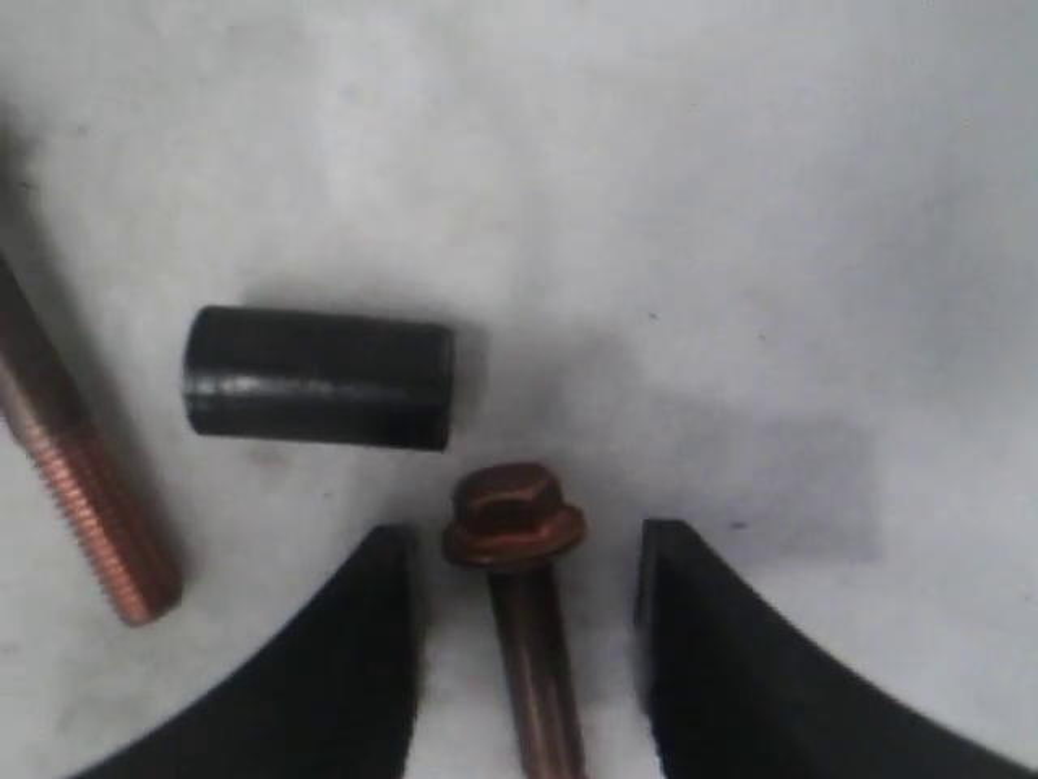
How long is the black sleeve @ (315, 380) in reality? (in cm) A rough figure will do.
Roughly 3 cm.
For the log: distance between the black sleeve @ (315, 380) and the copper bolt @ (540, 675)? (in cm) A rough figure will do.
Roughly 5 cm.
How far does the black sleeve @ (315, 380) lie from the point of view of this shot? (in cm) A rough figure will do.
Roughly 10 cm.
